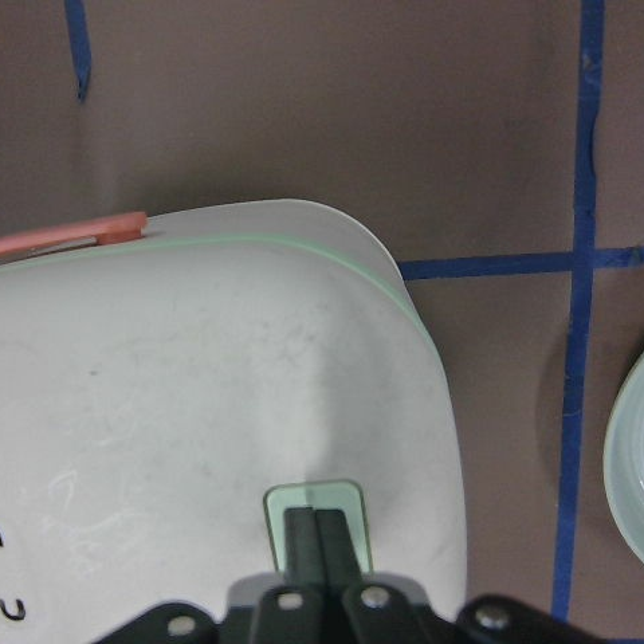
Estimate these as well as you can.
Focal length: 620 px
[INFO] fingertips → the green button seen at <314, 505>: 0.5 in
